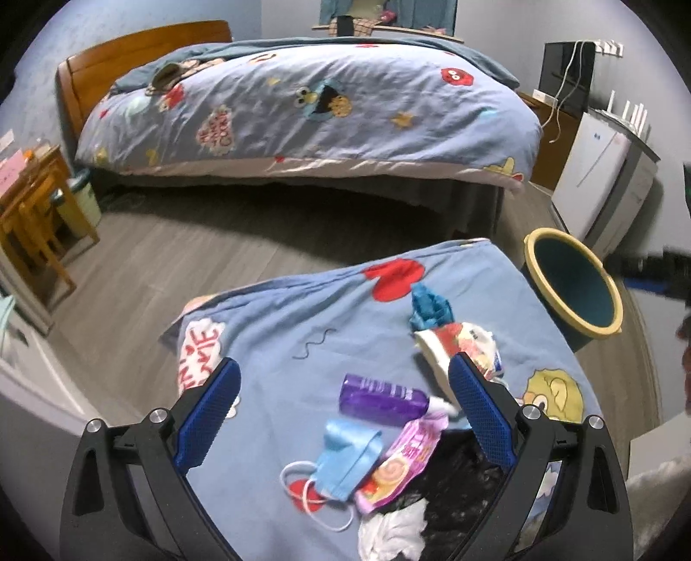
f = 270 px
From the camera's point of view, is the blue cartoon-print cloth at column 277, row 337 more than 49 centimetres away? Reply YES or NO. NO.
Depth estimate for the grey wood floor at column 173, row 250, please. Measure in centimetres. About 72.8 centimetres.
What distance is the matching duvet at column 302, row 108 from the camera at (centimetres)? Its depth is about 53.2 centimetres.
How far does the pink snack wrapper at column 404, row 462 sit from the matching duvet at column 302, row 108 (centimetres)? Roughly 69.2 centimetres.
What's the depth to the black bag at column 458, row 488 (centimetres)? Close to 15.4 centimetres.
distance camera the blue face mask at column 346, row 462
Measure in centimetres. About 19.1 centimetres from the camera.
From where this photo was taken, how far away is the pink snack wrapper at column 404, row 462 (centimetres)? It's 19.3 centimetres away.
